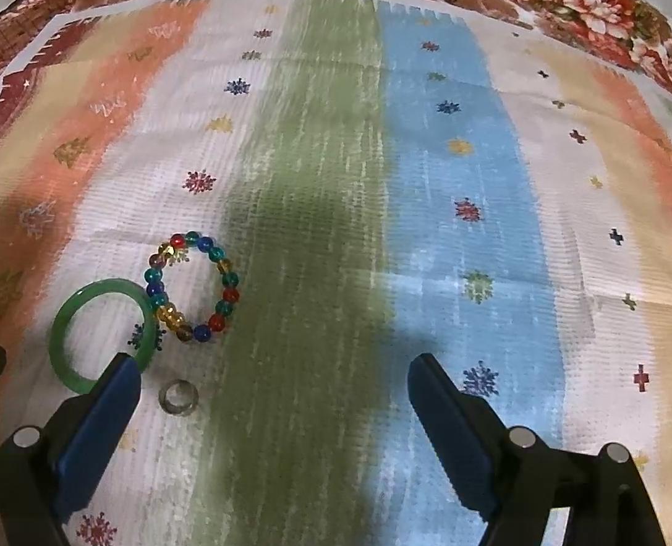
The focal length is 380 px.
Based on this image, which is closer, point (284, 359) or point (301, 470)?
point (301, 470)

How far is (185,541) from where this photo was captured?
0.475ft

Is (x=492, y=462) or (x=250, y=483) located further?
(x=250, y=483)

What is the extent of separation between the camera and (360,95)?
30.9cm

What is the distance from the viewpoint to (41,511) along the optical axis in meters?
0.042

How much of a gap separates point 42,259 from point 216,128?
0.170 meters

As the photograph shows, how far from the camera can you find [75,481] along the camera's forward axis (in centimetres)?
5.9

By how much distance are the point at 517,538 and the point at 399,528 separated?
0.134 m

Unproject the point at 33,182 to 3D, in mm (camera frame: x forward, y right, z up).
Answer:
(241, -255, 77)

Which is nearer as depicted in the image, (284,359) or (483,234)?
(284,359)

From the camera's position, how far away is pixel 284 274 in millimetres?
223

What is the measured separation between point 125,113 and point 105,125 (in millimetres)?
22

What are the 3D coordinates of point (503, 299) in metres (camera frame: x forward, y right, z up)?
(0.224, 0.107, -0.017)

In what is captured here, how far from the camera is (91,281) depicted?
0.207 meters

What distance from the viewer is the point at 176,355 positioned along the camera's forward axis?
0.192 meters

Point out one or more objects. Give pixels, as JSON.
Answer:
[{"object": "bangle", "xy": [62, 328]}]

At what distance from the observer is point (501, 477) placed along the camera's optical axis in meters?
0.070

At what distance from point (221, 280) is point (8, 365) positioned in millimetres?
157
